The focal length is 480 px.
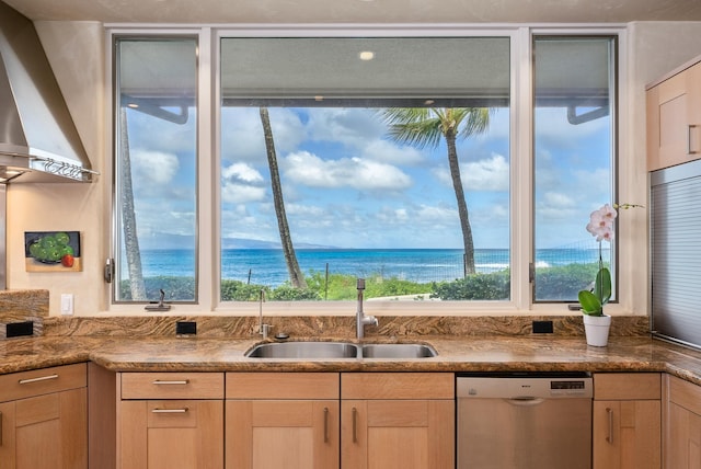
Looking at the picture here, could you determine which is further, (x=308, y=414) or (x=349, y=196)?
(x=349, y=196)

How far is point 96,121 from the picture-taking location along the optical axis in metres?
2.65

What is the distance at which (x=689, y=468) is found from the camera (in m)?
1.91

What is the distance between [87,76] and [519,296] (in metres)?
2.71

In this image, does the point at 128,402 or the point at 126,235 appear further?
the point at 126,235

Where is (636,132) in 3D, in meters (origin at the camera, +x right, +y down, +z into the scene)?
(1.58, -0.57, 2.64)

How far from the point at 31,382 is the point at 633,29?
11.4 ft

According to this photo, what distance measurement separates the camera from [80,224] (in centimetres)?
264

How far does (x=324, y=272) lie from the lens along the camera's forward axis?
276 cm

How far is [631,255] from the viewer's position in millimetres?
2648

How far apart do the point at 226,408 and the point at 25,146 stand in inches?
56.2

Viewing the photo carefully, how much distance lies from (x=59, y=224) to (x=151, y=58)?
106cm

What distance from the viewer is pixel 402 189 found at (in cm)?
275

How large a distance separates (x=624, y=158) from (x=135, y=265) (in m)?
2.84

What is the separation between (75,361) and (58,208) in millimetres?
940

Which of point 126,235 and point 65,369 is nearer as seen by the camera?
point 65,369

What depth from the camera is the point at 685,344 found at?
2.33 m

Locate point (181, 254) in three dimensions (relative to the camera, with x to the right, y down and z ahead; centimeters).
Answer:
(-96, 12, 272)

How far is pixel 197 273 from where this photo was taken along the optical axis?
2.70 meters

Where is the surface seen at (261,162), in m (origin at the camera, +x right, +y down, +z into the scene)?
(-0.51, -0.41, 2.76)

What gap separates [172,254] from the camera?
2.72m
